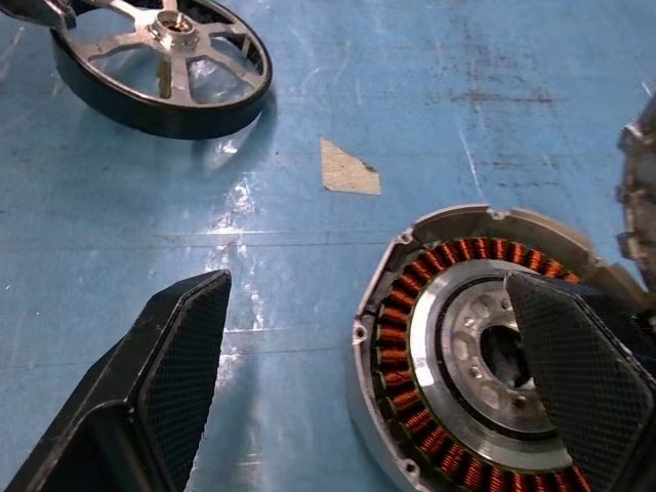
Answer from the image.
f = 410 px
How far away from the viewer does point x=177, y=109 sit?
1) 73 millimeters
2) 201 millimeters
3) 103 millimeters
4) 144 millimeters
4)
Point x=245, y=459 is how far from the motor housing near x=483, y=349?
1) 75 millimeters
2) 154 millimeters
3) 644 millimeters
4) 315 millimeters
1)
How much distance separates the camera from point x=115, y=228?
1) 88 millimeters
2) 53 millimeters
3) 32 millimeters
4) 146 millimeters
4)
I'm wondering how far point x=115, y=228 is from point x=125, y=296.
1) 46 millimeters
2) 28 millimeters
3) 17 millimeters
2)
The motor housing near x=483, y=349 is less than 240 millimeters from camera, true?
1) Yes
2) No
1)
